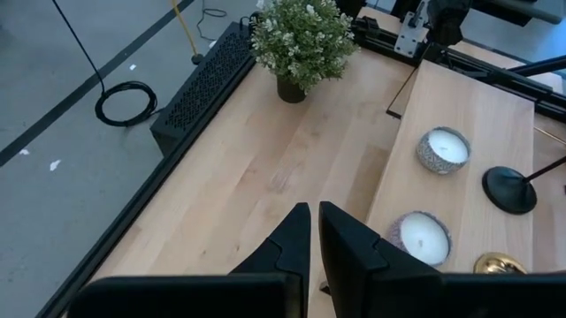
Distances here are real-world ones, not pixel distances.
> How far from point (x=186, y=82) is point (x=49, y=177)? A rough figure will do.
They're about 92 cm apart.
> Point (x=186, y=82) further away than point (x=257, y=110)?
yes
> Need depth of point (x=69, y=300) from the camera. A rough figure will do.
Close to 38 cm.
